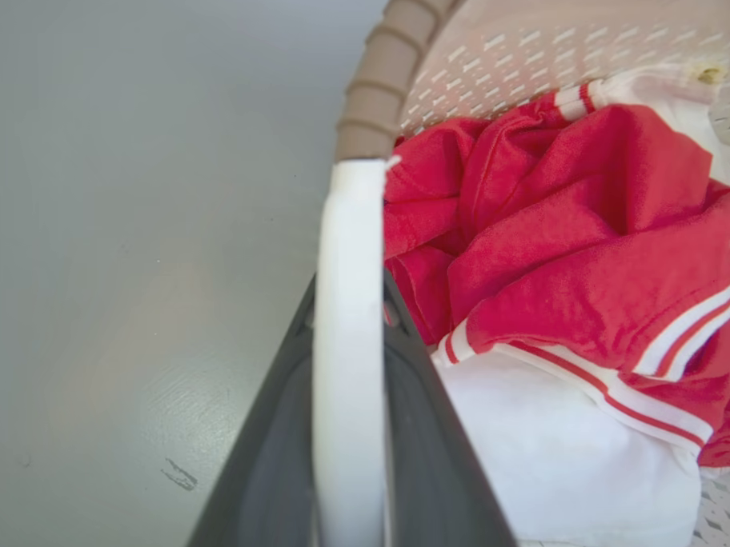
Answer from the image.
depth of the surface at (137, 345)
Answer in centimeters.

20.8

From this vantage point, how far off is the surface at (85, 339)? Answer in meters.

0.201

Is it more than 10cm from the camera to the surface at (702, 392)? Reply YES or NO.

YES

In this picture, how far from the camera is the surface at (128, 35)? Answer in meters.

0.186

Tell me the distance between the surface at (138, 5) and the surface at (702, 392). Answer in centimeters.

31.8

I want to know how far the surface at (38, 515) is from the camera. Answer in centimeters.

20.0

